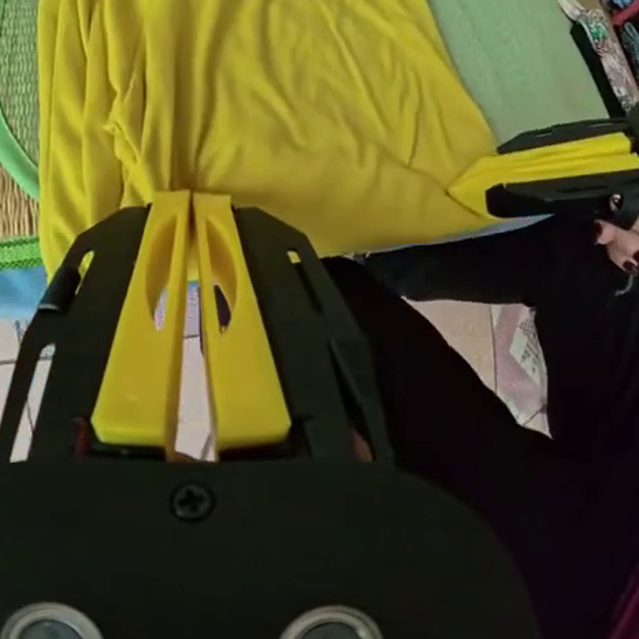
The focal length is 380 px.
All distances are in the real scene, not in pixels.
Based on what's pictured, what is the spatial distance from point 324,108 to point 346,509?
13.22 inches

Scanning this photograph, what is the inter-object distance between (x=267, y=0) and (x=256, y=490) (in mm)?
396

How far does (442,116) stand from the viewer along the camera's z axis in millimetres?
381

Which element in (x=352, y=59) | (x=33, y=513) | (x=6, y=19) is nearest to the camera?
(x=33, y=513)

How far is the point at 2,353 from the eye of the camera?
75.0cm

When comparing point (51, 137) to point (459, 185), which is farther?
point (459, 185)

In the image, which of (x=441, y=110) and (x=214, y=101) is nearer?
(x=214, y=101)

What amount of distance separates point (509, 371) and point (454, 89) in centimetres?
172.5

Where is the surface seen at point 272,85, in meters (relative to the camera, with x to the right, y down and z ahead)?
(-0.030, -0.197, 0.289)

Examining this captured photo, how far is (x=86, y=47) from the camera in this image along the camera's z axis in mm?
198

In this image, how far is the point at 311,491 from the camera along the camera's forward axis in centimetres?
6.1

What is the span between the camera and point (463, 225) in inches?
14.66

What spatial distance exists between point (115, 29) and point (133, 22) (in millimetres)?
20

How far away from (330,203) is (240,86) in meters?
0.124

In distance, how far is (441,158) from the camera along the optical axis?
1.227 feet

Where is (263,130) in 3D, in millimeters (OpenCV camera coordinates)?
(-40, -150, 284)

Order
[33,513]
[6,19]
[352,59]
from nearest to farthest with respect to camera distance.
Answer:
[33,513] < [6,19] < [352,59]

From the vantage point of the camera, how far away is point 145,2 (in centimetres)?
22.0

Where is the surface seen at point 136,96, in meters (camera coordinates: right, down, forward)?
(-0.123, -0.155, 0.217)

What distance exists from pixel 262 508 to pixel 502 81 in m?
0.660

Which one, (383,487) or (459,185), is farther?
(459,185)

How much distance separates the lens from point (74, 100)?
19.7 cm

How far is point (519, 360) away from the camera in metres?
1.849
